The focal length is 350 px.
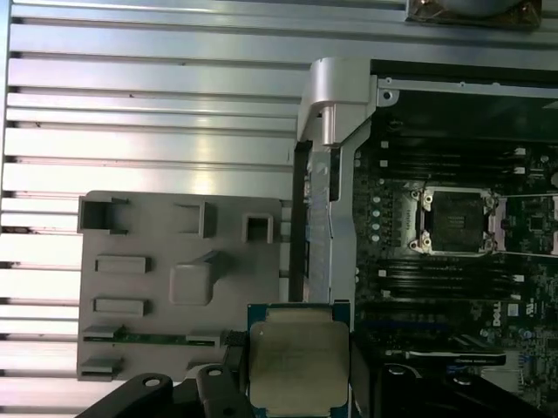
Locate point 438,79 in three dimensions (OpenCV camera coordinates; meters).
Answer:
(0.107, -0.090, 0.229)

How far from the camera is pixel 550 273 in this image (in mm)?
381

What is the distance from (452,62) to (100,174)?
42.7cm

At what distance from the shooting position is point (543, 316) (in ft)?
1.245

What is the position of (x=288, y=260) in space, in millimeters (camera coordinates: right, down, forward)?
(10, 53, 387)

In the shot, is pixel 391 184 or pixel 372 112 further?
pixel 391 184

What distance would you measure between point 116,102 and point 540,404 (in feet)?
1.903

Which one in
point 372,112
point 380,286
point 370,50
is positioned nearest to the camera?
point 372,112

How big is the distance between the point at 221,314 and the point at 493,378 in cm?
30.4

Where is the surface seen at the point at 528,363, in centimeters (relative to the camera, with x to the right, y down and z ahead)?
(27.7, 16.7, 37.8)

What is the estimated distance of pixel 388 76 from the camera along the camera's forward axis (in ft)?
0.748

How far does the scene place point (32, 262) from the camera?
1.252ft

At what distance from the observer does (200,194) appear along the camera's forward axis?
0.385 metres

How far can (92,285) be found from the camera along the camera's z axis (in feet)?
1.225

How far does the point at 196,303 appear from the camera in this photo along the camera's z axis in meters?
0.243

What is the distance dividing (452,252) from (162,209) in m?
0.322

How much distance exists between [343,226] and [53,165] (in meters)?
0.340

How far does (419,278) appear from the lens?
14.77 inches

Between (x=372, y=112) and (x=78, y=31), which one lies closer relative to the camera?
(x=372, y=112)

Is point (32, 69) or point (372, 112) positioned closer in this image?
point (372, 112)

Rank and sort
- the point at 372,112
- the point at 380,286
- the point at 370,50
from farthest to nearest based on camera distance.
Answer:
the point at 370,50
the point at 380,286
the point at 372,112

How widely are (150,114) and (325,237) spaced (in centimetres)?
26.3

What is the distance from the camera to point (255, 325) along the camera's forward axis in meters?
0.142
